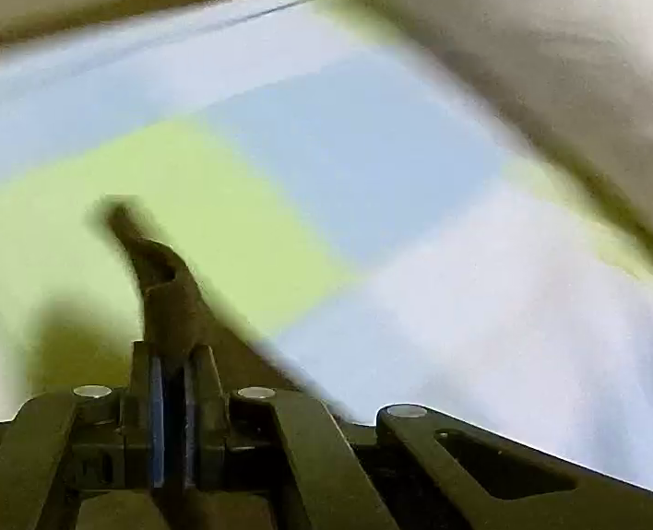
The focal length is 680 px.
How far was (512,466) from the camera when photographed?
0.085 m

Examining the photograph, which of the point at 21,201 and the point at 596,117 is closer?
the point at 21,201

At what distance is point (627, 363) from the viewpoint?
29.2cm

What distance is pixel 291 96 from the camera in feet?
1.086

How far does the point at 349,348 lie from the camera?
0.832ft

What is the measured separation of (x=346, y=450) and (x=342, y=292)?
0.606 feet

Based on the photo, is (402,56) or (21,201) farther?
(402,56)

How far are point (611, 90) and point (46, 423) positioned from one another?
345 millimetres

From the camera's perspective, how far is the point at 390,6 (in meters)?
0.415

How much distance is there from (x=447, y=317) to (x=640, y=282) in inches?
4.73

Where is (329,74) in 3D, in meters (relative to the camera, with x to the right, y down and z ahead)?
(0.004, -0.097, 0.352)

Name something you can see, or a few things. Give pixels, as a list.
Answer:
- brown garment (165, 288)

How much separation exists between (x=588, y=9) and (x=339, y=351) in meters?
0.228

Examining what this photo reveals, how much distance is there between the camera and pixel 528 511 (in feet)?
0.236

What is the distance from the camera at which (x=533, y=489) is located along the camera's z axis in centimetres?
8.1

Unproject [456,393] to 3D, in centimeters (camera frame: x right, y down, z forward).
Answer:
(5.0, 4.8, 25.7)

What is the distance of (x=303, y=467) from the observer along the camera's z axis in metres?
0.079
